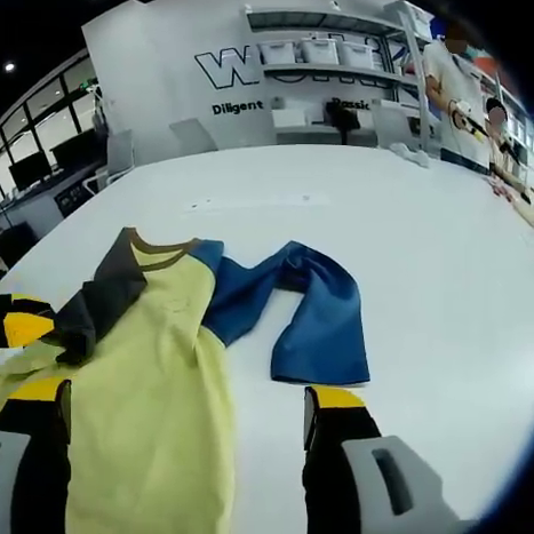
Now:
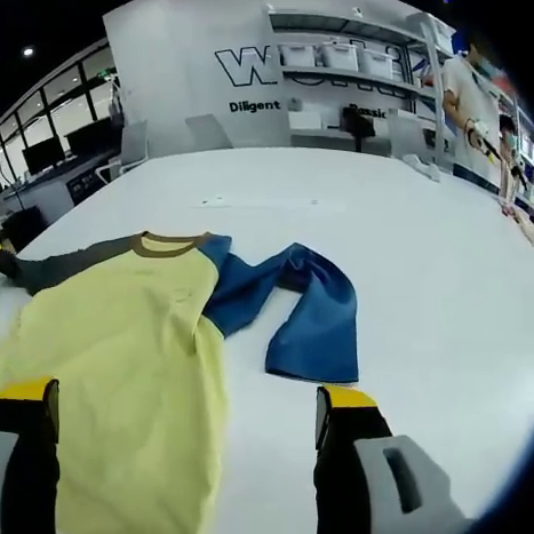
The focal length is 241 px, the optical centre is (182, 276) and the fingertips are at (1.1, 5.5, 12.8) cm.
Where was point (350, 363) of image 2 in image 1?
[359, 363]
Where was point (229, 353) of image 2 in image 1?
[232, 363]
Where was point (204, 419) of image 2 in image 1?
[210, 433]
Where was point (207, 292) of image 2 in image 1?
[205, 299]
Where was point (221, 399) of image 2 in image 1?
[227, 412]
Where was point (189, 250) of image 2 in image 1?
[181, 258]
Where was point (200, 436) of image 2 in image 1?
[208, 451]
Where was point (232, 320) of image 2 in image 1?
[233, 328]
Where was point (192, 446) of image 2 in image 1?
[201, 462]
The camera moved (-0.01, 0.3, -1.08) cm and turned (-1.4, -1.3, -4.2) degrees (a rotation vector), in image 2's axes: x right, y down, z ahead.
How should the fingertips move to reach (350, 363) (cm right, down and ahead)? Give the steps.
Match in image 1: (359, 363)
Lens distortion: too large to triangulate
Depth by eye ~ 16.9 cm
Right of the camera ~ 15.1 cm
Down from the camera ~ 7.9 cm
From the fingertips = (right, down, depth) - fingertips = (15.1, 7.9, 16.9) - (1.1, 5.5, 12.8) = (14.0, 2.4, 4.1) cm
If I closed now, would that point be between the fingertips? no
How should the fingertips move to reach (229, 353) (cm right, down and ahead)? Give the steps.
Match in image 1: (232, 363)
Lens distortion: small
With the camera's turn undone = (232, 363) rotated by (1.4, 1.3, 4.2) degrees = (231, 360)
Disparity in y = 360 - 353 = 7 px, too small to triangulate
Depth by eye ~ 21.7 cm
Right of the camera ~ 4.4 cm
Down from the camera ~ 7.3 cm
From the fingertips = (right, down, depth) - fingertips = (4.4, 7.3, 21.7) - (1.1, 5.5, 12.8) = (3.3, 1.8, 8.9) cm
If I closed now, would that point be between the fingertips? no
